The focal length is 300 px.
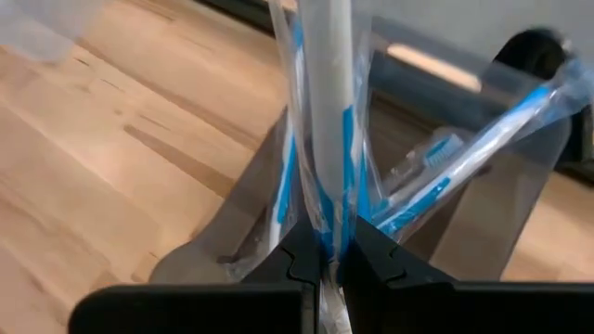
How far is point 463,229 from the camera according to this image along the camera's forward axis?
0.670ft

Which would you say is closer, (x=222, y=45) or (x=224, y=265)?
(x=224, y=265)

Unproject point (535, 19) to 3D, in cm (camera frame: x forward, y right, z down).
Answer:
(24.4, 19.2, -12.1)

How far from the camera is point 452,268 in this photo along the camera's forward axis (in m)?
0.199

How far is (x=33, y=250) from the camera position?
245mm

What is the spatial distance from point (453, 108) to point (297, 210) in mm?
121

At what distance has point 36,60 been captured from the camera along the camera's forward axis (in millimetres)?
298

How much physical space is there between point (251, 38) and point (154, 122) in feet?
0.375

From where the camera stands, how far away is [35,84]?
290 millimetres

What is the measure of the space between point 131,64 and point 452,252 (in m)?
0.316

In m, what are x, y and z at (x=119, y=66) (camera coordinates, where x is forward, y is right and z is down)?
(0.282, -0.175, -0.095)

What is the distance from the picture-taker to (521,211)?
203 mm

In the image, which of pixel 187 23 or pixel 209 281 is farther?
pixel 187 23

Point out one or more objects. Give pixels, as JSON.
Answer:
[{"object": "wrapped blue toothbrush", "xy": [330, 110]}]

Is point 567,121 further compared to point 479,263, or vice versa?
point 479,263

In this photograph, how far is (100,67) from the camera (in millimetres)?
285

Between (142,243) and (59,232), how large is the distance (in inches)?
3.03

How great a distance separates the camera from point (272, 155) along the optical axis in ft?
0.783
